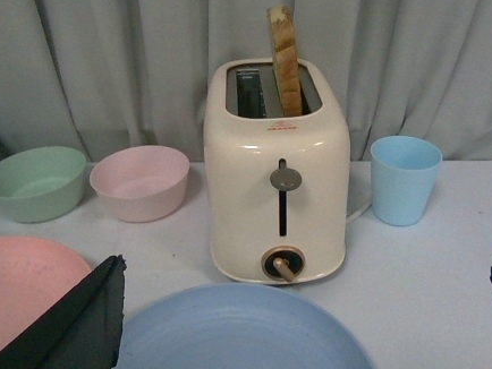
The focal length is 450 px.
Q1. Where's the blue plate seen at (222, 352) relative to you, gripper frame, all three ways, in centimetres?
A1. left by 3.4cm; down by 25.4cm; forward by 16.3cm

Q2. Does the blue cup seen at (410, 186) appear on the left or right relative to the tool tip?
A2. right

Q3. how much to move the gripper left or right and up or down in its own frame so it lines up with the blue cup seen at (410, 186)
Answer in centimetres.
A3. right by 15.7cm; down by 19.7cm

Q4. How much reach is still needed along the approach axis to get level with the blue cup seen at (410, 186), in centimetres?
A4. roughly 32.4cm

